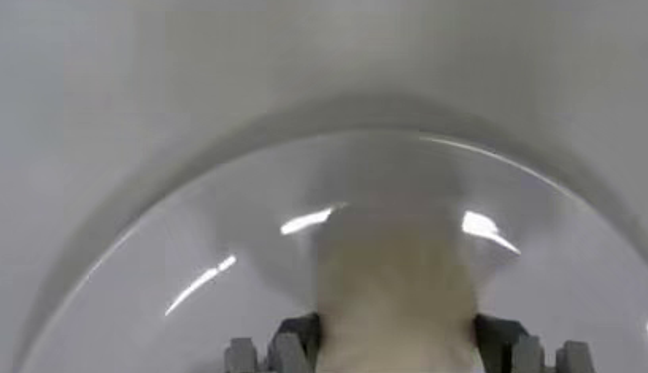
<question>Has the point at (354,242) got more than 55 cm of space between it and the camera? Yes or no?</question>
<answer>No.</answer>
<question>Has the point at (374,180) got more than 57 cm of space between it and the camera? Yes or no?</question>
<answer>No.</answer>
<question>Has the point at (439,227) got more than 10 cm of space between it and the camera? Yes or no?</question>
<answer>Yes.</answer>
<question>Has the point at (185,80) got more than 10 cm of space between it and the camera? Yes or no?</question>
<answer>Yes.</answer>
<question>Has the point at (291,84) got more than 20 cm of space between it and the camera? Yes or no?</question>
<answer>Yes.</answer>
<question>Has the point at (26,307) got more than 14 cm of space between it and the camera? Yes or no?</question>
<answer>Yes.</answer>
